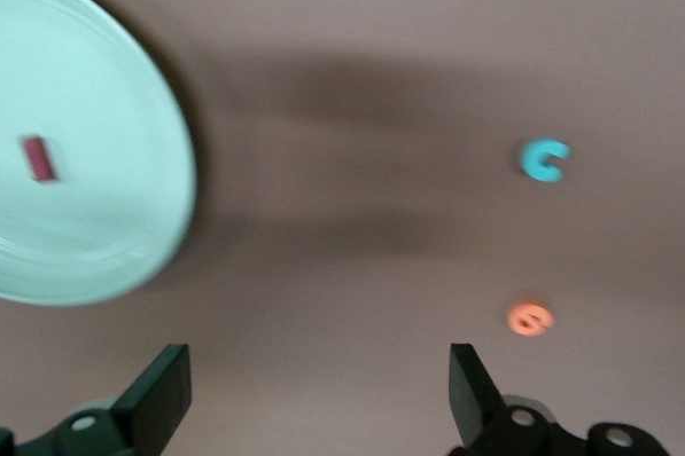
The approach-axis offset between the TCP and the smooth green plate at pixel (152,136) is 0.09 m.
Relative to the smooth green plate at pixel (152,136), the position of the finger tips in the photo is lower.
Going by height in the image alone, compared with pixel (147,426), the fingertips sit higher.
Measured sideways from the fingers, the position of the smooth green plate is 0.10 m to the left.
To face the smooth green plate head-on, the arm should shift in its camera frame up.
